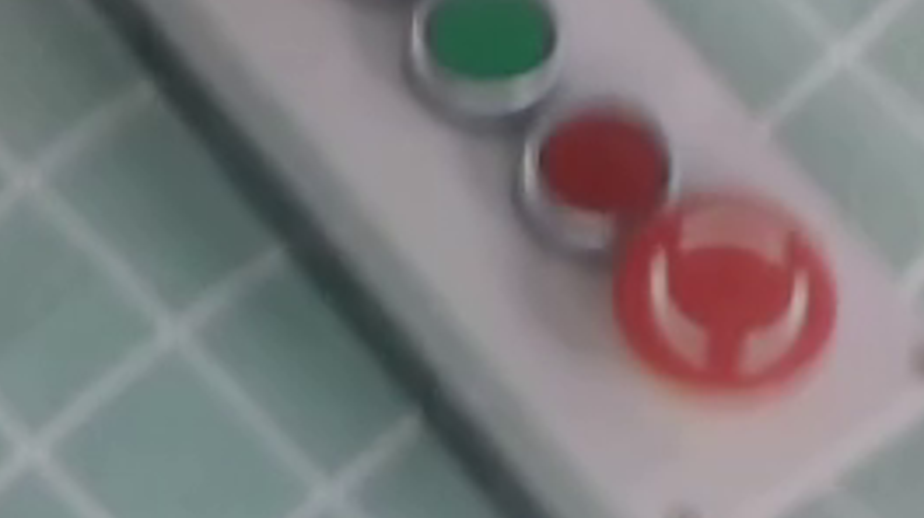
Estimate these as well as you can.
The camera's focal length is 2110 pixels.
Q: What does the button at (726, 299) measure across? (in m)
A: To grasp the button at (726, 299), the gripper must open about 0.038 m.
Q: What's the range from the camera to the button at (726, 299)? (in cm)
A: The button at (726, 299) appears at a camera distance of 36.2 cm.
